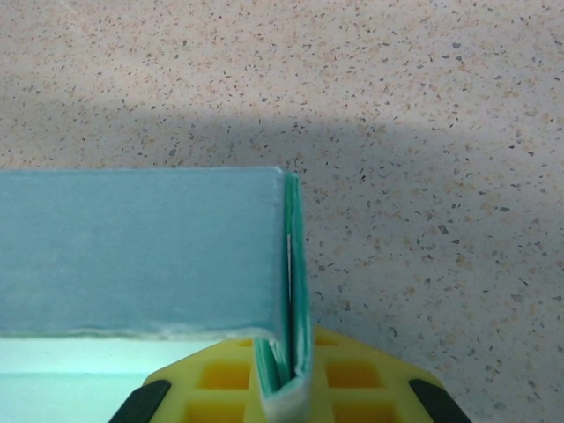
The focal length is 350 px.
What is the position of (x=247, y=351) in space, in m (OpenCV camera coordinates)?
(-0.008, 0.030, 0.075)

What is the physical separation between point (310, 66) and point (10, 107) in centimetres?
22.3

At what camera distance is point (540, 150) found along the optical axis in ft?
0.526

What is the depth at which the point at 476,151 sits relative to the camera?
16.7 centimetres

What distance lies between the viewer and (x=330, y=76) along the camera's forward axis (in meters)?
0.199

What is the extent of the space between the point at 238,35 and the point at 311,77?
0.064 m

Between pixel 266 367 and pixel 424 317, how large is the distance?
105mm

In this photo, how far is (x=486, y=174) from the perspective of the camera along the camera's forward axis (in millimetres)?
162

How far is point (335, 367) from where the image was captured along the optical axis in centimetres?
7.1

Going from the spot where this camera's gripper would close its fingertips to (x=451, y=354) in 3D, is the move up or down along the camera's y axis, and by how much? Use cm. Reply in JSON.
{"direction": "down", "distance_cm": 2.3}

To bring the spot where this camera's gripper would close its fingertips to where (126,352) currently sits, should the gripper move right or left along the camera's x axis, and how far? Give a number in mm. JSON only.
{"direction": "left", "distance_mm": 62}

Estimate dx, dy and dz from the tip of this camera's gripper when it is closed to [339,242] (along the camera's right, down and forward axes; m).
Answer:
(0.026, -0.021, 0.074)

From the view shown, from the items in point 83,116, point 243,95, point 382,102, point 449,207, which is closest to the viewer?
point 449,207

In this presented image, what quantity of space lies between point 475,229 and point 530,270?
0.088ft

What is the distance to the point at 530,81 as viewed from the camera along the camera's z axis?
0.172 m

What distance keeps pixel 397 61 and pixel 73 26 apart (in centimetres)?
24.7

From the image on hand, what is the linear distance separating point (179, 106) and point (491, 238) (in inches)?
7.40

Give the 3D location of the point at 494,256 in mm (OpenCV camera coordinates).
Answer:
(93, 18, 150)

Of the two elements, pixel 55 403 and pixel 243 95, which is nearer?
pixel 55 403

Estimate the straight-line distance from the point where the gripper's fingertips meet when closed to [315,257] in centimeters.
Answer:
7.6

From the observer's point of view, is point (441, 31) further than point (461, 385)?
Yes

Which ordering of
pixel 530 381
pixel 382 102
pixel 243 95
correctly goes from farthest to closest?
pixel 243 95 > pixel 382 102 > pixel 530 381

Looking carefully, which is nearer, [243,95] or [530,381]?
[530,381]

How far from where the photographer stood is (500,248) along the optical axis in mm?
151

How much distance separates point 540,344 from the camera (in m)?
0.136

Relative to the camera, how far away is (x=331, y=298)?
159 millimetres

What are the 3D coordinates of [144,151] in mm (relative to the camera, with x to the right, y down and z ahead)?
(-85, -39, 211)
